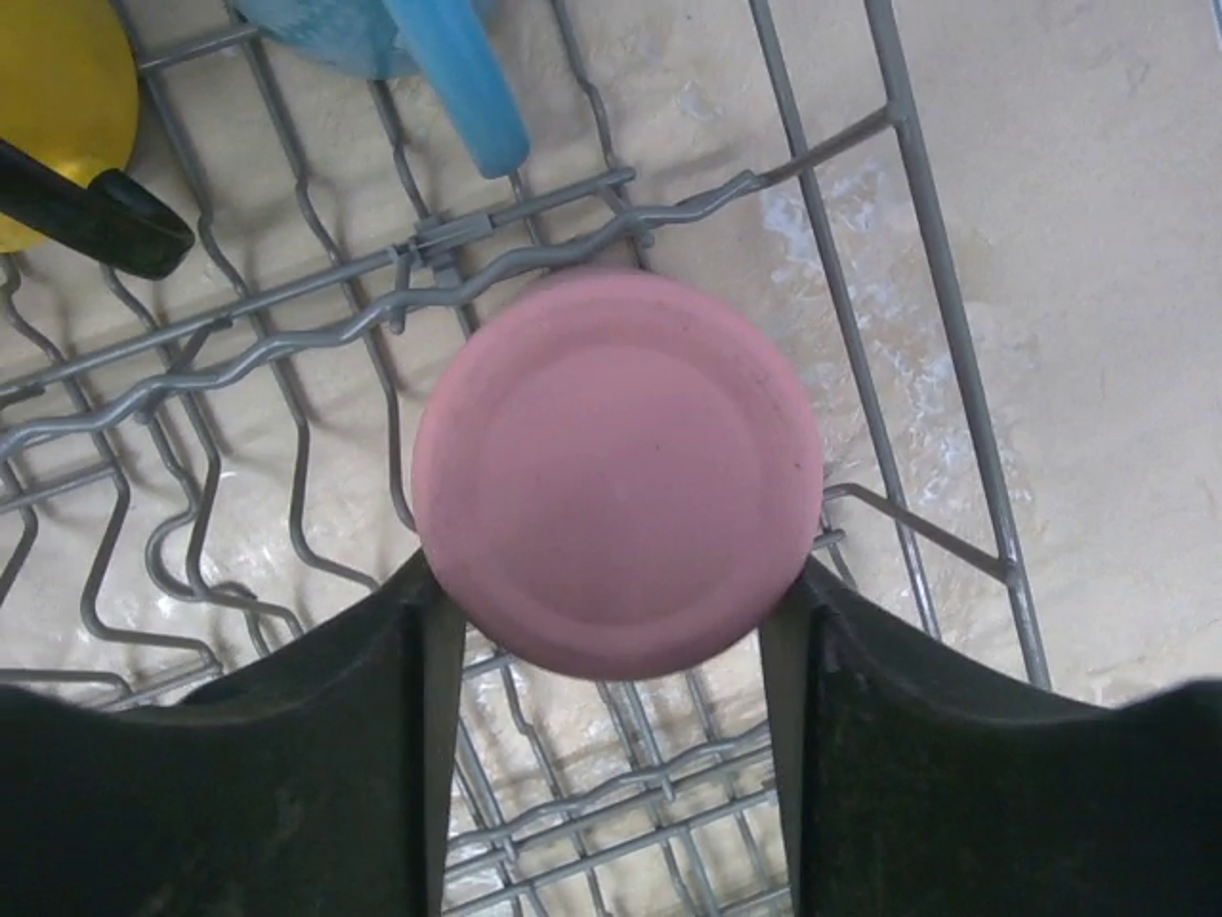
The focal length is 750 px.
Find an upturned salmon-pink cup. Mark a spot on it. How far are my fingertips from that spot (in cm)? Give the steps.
Where the fingertips would meet: at (617, 548), depth ~ 15.0 cm
Upturned salmon-pink cup: at (615, 469), depth ~ 11.0 cm
Ahead = object depth - fingertip depth = 11.0 - 15.0 = -4.0 cm
Right of the fingertips ~ 0.0 cm
Down from the fingertips ~ -1.6 cm
Distance = sqrt(ahead**2 + right**2 + down**2) = sqrt((-4.0)**2 + 0.0**2 + (-1.6)**2) = 4.3 cm
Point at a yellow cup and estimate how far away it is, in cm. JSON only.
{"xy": [58, 79], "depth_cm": 17.2}
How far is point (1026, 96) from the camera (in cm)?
23.7
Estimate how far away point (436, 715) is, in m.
0.107
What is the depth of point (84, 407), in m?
0.224
